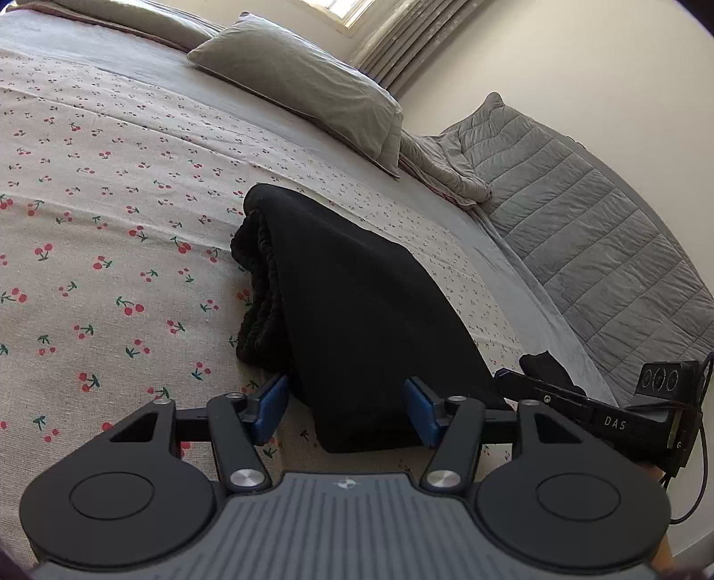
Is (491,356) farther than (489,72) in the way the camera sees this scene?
No

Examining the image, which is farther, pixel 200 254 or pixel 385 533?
pixel 200 254

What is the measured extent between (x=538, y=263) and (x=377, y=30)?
200.9 centimetres

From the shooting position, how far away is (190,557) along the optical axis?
0.038 meters

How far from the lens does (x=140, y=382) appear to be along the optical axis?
5.89 inches

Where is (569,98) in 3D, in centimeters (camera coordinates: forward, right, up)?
(119.2, 116.2, 107.6)

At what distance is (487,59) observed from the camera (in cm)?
163.0

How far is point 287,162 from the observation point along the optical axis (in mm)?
474

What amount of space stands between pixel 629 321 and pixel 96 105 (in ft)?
4.634

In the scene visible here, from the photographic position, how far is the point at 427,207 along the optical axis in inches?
36.23

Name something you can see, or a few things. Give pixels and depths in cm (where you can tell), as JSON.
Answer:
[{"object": "grey pillow", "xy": [303, 89], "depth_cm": 71.7}, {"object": "black knit fabric pants", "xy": [357, 312]}, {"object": "cherry-print bedspread", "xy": [89, 222], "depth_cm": 18.3}]

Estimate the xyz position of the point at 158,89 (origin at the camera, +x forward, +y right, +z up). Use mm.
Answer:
(393, -307, 351)

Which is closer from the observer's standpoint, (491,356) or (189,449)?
(189,449)

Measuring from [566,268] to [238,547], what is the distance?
131.0cm

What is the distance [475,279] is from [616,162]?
1.106 metres

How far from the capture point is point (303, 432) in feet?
0.645

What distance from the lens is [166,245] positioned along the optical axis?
0.222m

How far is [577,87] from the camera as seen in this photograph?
1147 millimetres
